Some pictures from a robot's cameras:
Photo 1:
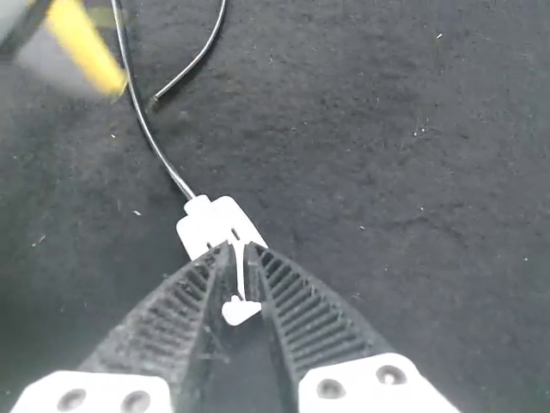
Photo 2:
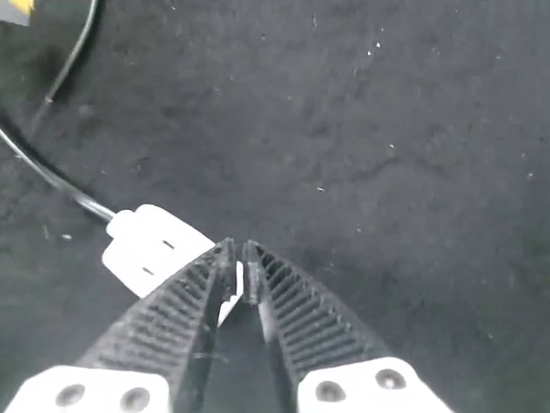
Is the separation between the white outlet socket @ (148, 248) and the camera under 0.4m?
Yes
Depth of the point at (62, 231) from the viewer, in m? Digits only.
0.164
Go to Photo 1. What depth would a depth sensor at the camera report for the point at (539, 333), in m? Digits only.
0.187
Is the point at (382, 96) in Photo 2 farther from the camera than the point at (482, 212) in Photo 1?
No
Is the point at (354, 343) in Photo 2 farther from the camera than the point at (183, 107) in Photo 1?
No
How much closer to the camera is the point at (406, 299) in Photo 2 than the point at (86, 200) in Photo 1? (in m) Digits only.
0.024
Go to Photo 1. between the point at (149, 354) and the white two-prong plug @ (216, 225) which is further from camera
white two-prong plug @ (216, 225)
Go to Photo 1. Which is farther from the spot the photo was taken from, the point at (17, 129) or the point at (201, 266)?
point at (17, 129)
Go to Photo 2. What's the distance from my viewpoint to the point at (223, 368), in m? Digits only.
0.157
